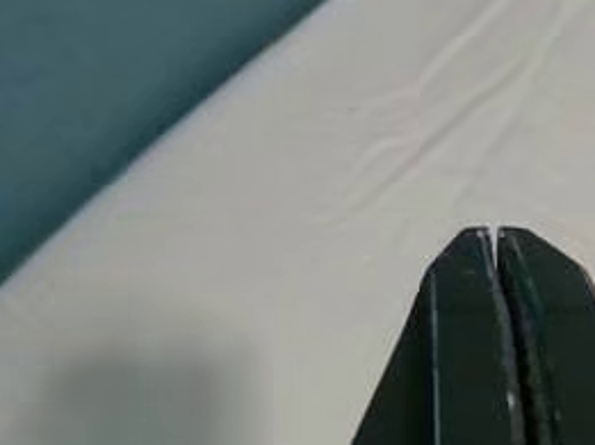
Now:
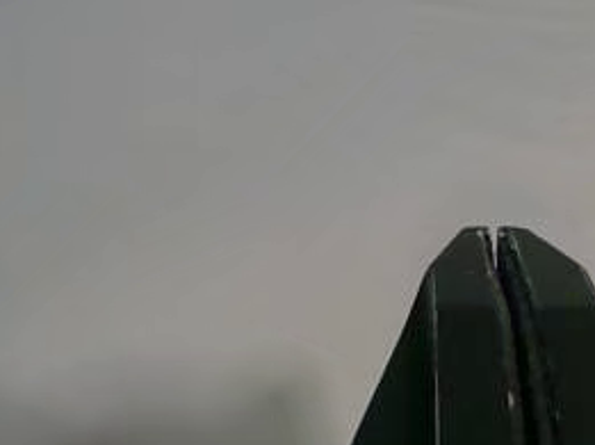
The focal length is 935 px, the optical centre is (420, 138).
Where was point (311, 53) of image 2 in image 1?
hidden
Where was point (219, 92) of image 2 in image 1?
hidden
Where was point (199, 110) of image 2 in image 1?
out of view
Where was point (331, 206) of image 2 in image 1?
out of view
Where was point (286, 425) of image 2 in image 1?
out of view
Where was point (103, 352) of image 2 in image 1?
out of view
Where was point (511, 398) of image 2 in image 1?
on the gripper
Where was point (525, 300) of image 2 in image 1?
on the gripper
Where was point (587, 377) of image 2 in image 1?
on the gripper
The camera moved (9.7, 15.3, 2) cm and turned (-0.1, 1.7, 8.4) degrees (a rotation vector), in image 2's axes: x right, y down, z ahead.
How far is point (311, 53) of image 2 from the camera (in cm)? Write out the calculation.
In image 1: hidden, so can't triangulate
Estimated depth ~ 41.1 cm
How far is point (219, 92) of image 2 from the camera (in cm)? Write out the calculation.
In image 1: hidden, so can't triangulate
Estimated depth ~ 40.0 cm
